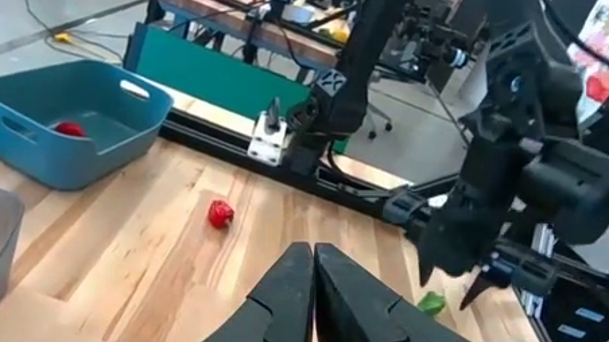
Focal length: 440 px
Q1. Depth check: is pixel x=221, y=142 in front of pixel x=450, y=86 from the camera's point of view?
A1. Yes

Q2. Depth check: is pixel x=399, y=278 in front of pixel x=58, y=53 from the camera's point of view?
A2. Yes

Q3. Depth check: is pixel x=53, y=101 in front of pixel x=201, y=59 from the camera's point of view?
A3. Yes

